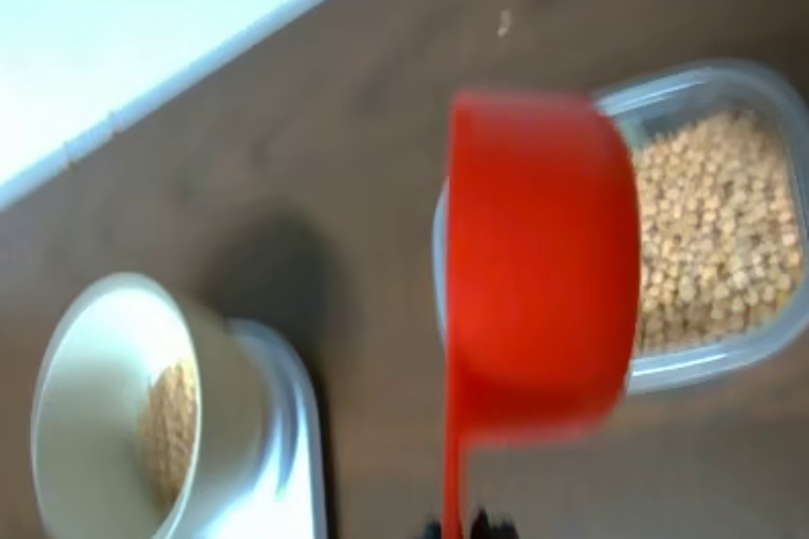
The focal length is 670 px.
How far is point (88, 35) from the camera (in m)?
0.491
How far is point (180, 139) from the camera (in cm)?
55.8
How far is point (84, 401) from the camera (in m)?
0.440
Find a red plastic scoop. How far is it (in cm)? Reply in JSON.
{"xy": [542, 221], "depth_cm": 8.9}
